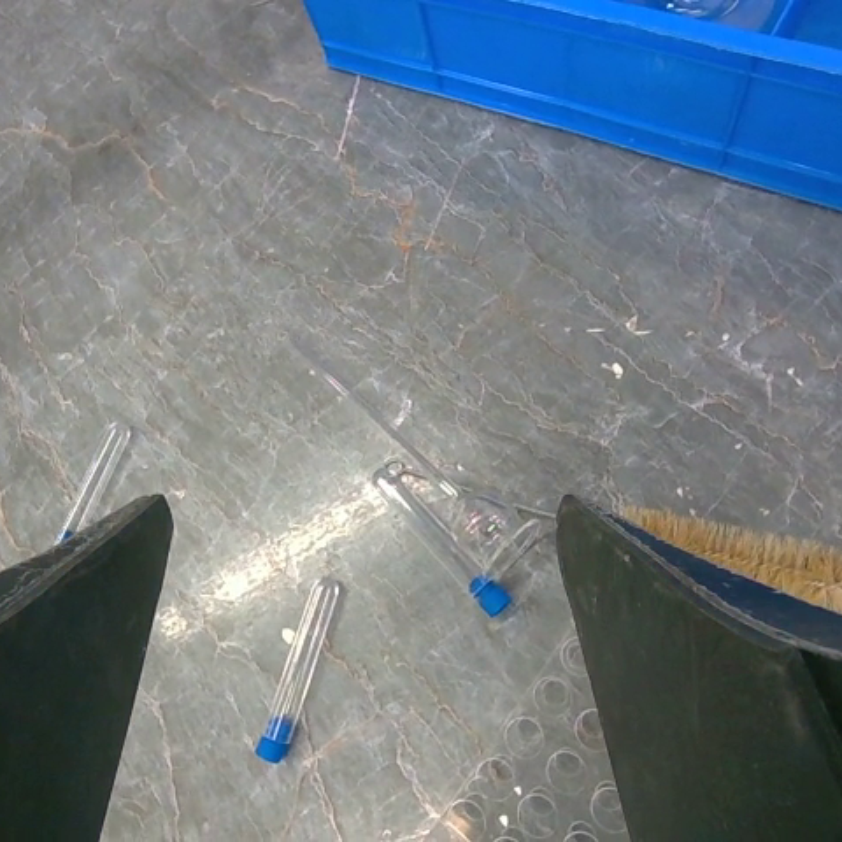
Q: Which way should the gripper drift, left or right, to steer clear of the blue-capped test tube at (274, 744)?
A: right
Q: To slide the blue-capped test tube toward the centre of the photo, which side of it should you push on, left or right?
A: left
